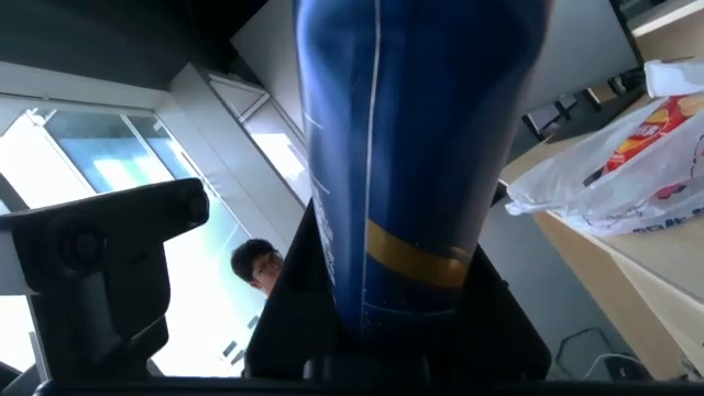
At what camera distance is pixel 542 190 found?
668 mm

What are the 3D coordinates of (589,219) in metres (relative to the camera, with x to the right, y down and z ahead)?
(0.356, 0.029, 0.536)

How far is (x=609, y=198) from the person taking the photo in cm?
48.9

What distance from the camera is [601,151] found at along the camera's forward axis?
66.2cm

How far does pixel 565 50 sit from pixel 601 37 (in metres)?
0.143

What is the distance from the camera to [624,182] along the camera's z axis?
1.555ft

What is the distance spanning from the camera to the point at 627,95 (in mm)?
1007

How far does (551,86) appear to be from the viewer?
1.192 meters

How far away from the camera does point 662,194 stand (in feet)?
1.474

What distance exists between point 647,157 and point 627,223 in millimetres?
91

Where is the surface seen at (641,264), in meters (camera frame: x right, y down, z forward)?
(0.356, 0.079, 0.439)

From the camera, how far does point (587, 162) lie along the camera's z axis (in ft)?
2.189

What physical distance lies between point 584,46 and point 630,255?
759 millimetres

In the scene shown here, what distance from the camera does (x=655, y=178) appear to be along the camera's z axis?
1.480 ft

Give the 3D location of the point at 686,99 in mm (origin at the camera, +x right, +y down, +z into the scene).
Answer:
(455, -136, 486)
